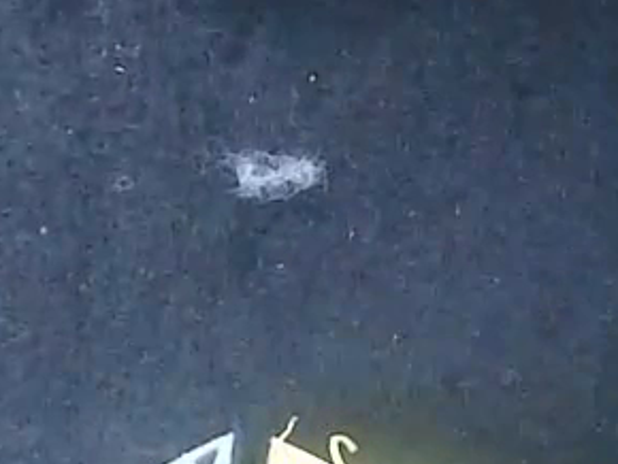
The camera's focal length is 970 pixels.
distance camera pixel 79,401
(Unit: cm) Answer: 14.9 centimetres
What is the true 3D distance from pixel 209,322 to pixel 376,162 in cm? Answer: 3.6 centimetres
how far is pixel 79,401 from pixel 165,258 in real life
(Unit: cm) Answer: 2.6 centimetres
For the log: distance between pixel 254,348 and pixel 352,96 in cm? Answer: 4.3 centimetres
From this vantage point, how far off is pixel 376,162 in cm? Answer: 15.4 centimetres
Tell me if pixel 254,348 is nearer to the camera than 20 centimetres. (yes/no) Answer: yes
Distance of pixel 369,28 from the lens in cm? Answer: 16.1 centimetres
how far away is pixel 209,322 from the camera in this shot
(Unit: cm) Answer: 15.1 centimetres
